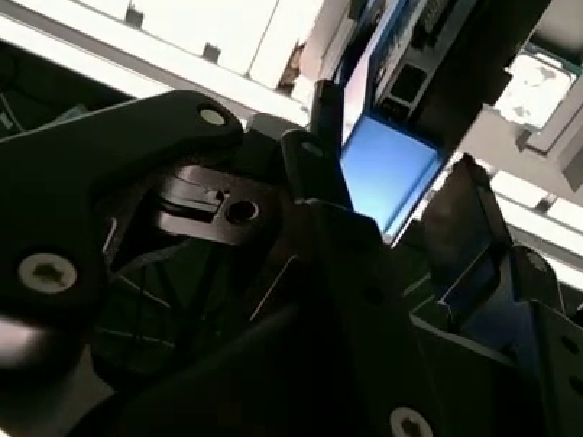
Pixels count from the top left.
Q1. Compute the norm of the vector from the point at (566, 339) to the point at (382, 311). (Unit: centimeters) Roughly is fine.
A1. 4 cm

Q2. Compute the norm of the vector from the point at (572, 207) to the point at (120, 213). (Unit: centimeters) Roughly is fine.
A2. 29 cm

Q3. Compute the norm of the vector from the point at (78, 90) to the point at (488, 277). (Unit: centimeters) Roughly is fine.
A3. 124 cm

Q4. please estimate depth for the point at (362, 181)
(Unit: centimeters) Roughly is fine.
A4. 13 cm

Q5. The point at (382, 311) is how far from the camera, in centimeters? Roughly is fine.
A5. 8 cm

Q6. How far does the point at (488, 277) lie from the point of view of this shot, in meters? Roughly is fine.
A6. 0.12 m

